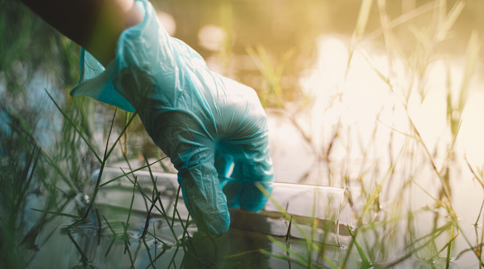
- Checking: how far is the point at column 127, row 87 from my camera right now in inches?
- roughly 10.3 inches
- What's the z-distance of the clear glass tube from the camera in inches?
- roughly 11.5 inches
- Camera distance of the point at column 188, row 120 in inches?
- roughly 11.1 inches
- What depth would a depth sensor at the camera report for the point at column 144, row 63 in inches?
- roughly 10.0 inches
- Tell me how far it is between the point at column 123, row 9 and the clear glass tube at column 271, row 219. Measure in inches.
- roughly 7.0 inches
- Estimate how far from the lens the point at column 123, row 9 is. Measure in inches.
- roughly 10.0 inches
